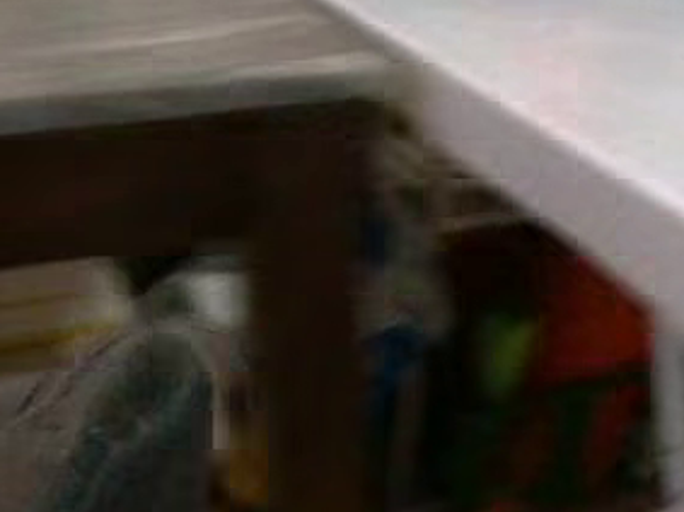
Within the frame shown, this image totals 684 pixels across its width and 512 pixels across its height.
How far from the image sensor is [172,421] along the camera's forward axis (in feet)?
0.288

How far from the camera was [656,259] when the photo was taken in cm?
34.0

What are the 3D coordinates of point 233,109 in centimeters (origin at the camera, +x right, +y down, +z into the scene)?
(-4.9, -6.8, 47.8)

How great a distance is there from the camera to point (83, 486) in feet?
0.234

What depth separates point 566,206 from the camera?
0.392 meters

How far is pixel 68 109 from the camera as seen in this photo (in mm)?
452

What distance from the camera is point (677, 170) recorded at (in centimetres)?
36.7

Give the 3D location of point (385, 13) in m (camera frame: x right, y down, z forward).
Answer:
(0.028, -0.144, 0.599)

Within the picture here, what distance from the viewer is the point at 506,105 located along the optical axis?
436 mm

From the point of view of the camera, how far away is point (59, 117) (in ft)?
1.481

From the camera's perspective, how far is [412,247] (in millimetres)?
891
